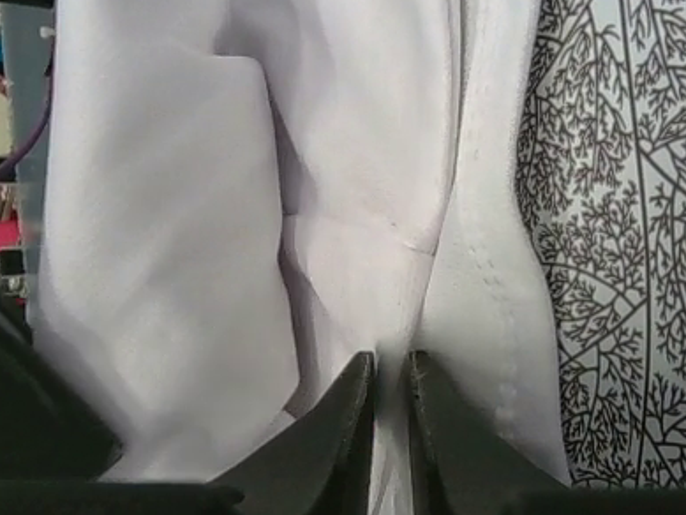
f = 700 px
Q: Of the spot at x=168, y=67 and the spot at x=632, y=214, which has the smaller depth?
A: The spot at x=632, y=214 is nearer the lens.
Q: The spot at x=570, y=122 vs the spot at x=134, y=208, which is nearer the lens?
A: That would be the spot at x=570, y=122.
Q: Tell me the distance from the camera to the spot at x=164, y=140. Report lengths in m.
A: About 0.144 metres.
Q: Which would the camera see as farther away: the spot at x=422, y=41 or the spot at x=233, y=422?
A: The farther one is the spot at x=233, y=422.
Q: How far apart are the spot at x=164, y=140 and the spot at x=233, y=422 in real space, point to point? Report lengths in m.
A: Looks like 0.063 metres.
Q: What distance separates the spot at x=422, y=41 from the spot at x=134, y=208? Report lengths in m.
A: It comes to 0.065 metres.
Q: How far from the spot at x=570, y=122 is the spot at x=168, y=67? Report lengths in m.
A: Close to 0.081 metres.
